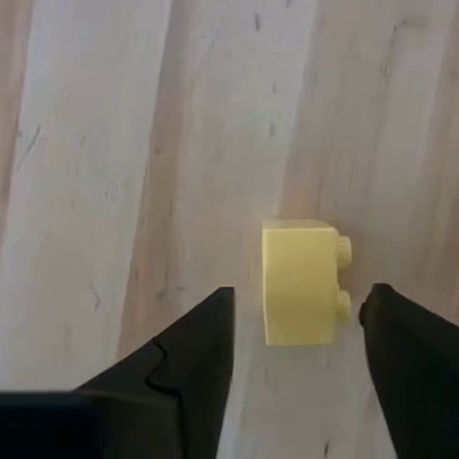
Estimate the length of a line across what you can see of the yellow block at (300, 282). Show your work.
Real size ~ 2.0 cm
Edges: (262, 282), (339, 282)
Apparent size = 339 - 262 = 77 px
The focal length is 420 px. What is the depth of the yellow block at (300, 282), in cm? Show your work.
Depth = focal length * real size / apparent size = 420 * 2.0 / 77 = 10.9 cm
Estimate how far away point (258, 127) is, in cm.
13.8
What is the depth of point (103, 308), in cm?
14.4
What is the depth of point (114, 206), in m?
0.141
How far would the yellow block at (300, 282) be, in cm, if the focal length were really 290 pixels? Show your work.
Depth = focal length * real size / apparent size = 290 * 2.0 / 77 = 7.5 cm
